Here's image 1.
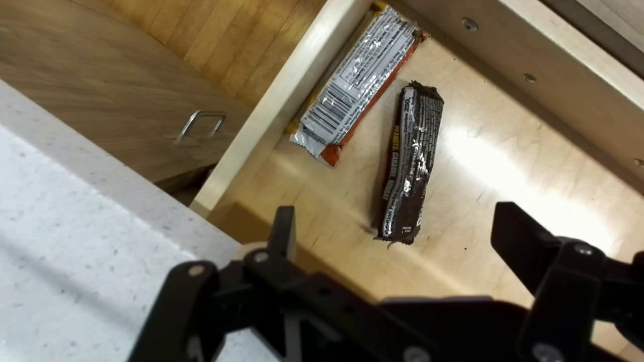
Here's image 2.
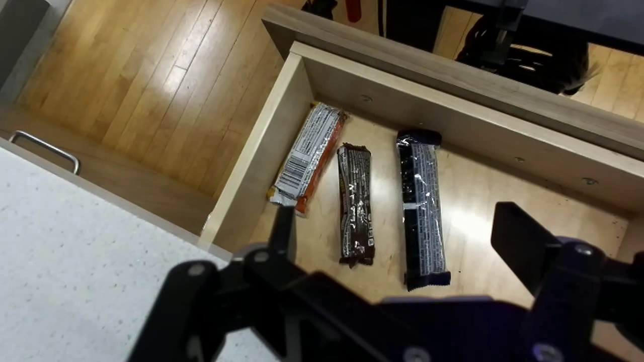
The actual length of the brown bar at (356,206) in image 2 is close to 122 mm.
